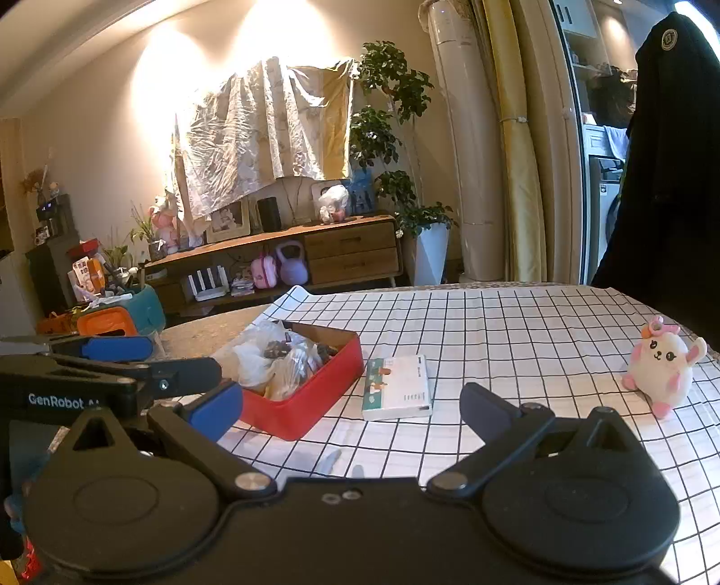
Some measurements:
- sensor-to-spot at pixel (245, 237) distance: 6.6ft.
- the spot at pixel (465, 298) depth: 2.2ft.
- estimated 3D distance, the spot at pixel (97, 119) to the spot at pixel (486, 231): 9.7ft.
- farther object (the spot at pixel (139, 252) | the spot at pixel (486, 231)): The spot at pixel (139, 252).
- deeper object, the spot at pixel (434, 25) vs the spot at pixel (97, 119): The spot at pixel (97, 119).
